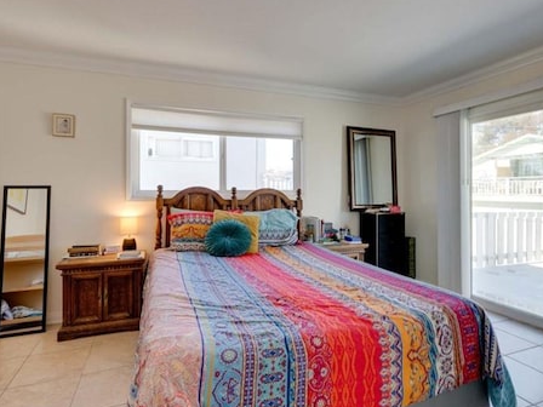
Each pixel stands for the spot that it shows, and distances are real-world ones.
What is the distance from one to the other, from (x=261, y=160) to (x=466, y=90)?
2374 millimetres

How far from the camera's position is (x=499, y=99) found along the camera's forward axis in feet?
10.6

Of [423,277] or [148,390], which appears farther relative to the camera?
[423,277]

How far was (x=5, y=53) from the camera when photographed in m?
2.80

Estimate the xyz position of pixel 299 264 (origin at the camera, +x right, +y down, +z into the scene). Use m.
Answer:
(0.21, 0.46, 2.58)

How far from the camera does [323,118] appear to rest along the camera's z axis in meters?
4.07

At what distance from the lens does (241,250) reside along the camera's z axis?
286 centimetres

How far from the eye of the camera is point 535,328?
3038 mm

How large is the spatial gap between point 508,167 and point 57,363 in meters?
4.21

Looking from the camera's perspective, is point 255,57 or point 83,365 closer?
point 83,365

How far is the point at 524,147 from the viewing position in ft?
10.3

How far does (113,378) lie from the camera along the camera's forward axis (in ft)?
7.22

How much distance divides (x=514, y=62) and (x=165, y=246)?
374cm

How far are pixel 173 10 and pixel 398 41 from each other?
5.96 feet

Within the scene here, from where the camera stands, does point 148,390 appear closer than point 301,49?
Yes

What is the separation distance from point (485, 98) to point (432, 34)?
1.13 metres

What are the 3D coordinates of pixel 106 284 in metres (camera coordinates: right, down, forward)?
(-1.42, 0.68, 2.85)

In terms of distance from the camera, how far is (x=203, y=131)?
354 centimetres

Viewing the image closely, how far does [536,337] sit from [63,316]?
12.9 feet

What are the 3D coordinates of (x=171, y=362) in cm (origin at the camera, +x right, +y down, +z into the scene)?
(-35, 55, 117)

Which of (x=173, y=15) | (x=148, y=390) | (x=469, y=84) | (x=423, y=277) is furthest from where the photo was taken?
(x=423, y=277)

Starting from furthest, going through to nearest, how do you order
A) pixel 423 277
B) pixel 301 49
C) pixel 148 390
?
pixel 423 277
pixel 301 49
pixel 148 390

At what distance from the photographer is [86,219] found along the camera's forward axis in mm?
3140
